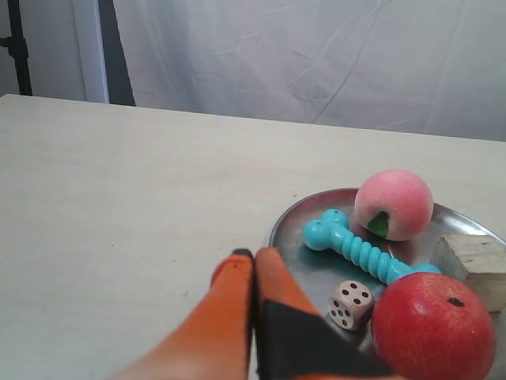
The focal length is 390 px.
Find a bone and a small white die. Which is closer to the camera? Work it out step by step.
Bone: at (356, 249), depth ≈ 37.8 cm
Small white die: at (350, 304), depth ≈ 31.2 cm
Depths: 31.2 < 37.8
Closer: small white die
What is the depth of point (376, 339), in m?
0.264
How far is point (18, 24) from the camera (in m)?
0.762
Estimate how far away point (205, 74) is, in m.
0.815
